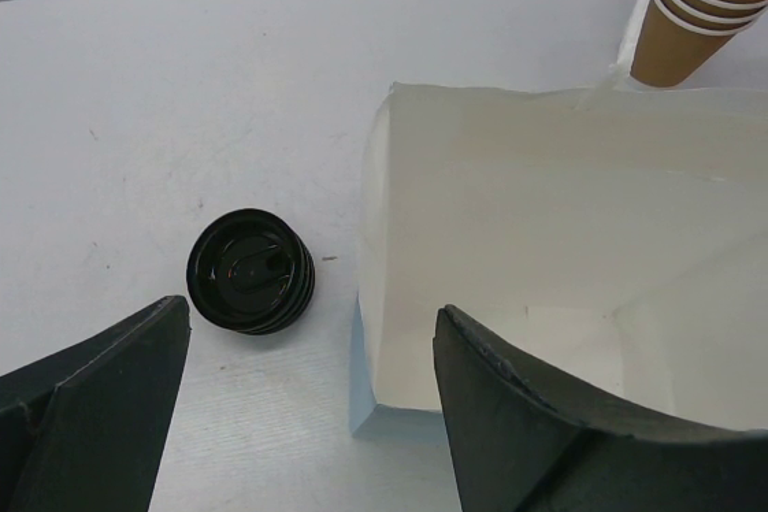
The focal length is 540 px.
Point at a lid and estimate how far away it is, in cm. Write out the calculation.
Location: (249, 266)
Edges: (206, 318), (293, 231)
Span in the image = √((293 - 206)² + (318 - 231)²) = 123 px
Real span ≈ 8.8 cm
Distance from the camera = focal length · real span / span in the image = 540 · 8.8 / 123 = 38.6 cm
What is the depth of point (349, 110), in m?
0.51
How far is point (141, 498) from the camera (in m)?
0.12
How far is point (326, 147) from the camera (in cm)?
49.8
